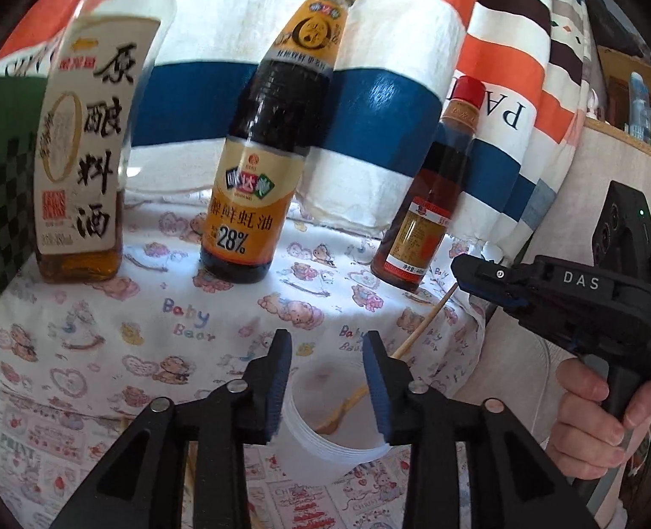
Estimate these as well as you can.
1. Has the point at (344,109) got more than 0.3 m of space between it and the camera?
a. No
b. Yes
a.
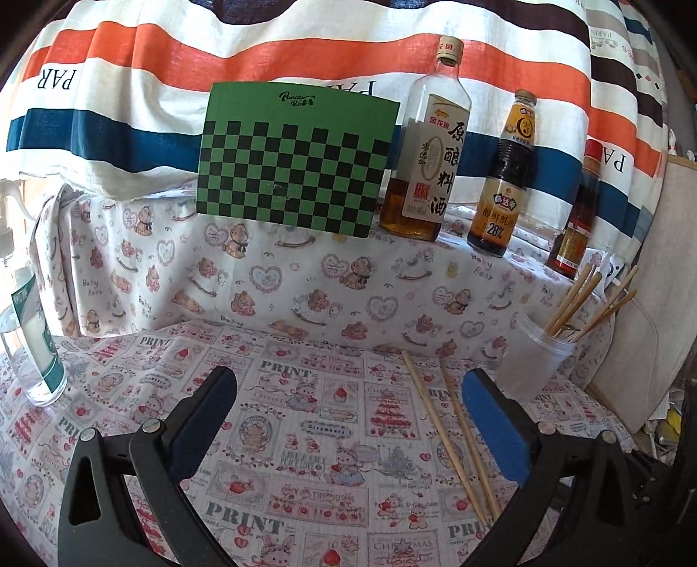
2. Has the point at (358,192) got more than 0.6 m of space between it and the camera?
a. Yes
b. No
b.
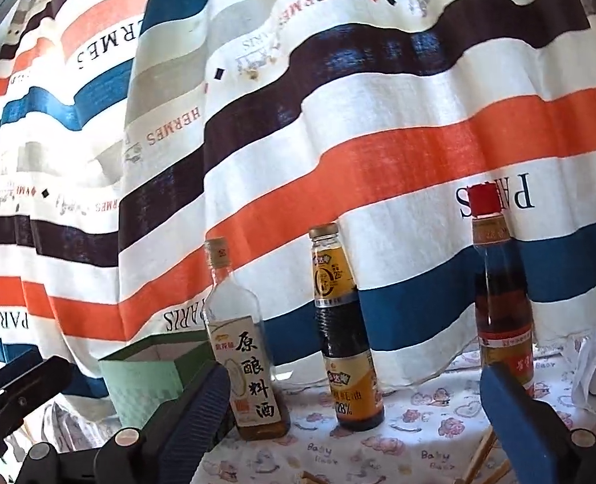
3. Has the point at (352,320) got more than 0.2 m of space between it and the camera?
a. No
b. Yes
b.
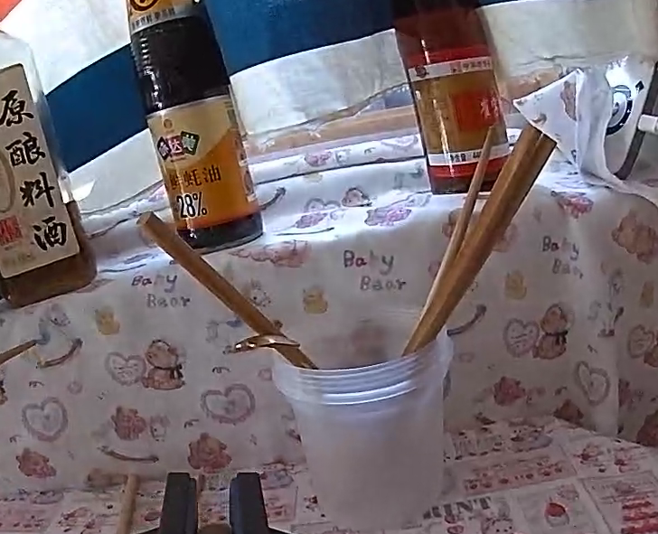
4. Has the point at (93,263) got more than 0.8 m of space between it and the camera?
a. No
b. Yes
a.
